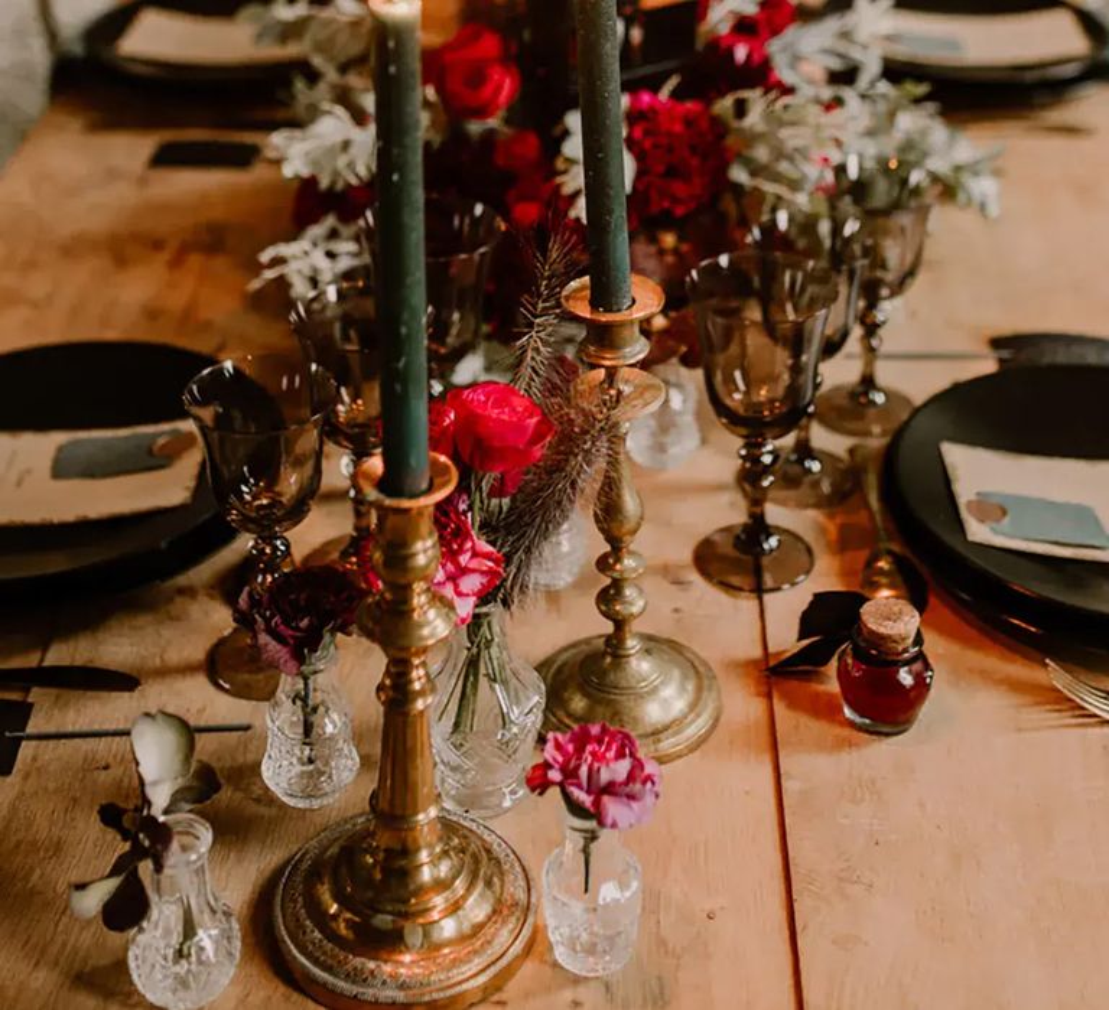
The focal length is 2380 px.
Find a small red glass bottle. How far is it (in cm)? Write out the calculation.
Pixel: (884, 668)
Edges: (880, 732), (890, 599)
Span in the image = √((890 − 880)² + (732 − 599)²) = 133 px
True span ≈ 6.4 cm
Depth = focal length × true span / span in the image = 2380 × 6.4 / 133 = 114.5 cm
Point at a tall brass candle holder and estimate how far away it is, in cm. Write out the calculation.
Pixel: (625, 652)
Edges: (634, 276), (656, 756)
Span in the image = √((656 − 634)² + (756 − 276)²) = 481 px
True span ≈ 23.2 cm
Depth = focal length × true span / span in the image = 2380 × 23.2 / 481 = 114.8 cm
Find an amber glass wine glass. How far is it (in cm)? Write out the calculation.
Pixel: (760, 397)
Edges: (751, 590), (763, 253)
Span in the image = √((763 − 751)² + (590 − 253)²) = 337 px
True span ≈ 17.6 cm
Depth = focal length × true span / span in the image = 2380 × 17.6 / 337 = 124.3 cm
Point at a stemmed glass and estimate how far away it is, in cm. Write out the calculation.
Pixel: (259, 476)
Edges: (244, 696), (267, 355)
Span in the image = √((267 − 244)² + (696 − 355)²) = 342 px
True span ≈ 16.5 cm
Depth = focal length × true span / span in the image = 2380 × 16.5 / 342 = 114.8 cm
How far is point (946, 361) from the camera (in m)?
1.466
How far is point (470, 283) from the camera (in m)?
1.299
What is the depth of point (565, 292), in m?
1.071
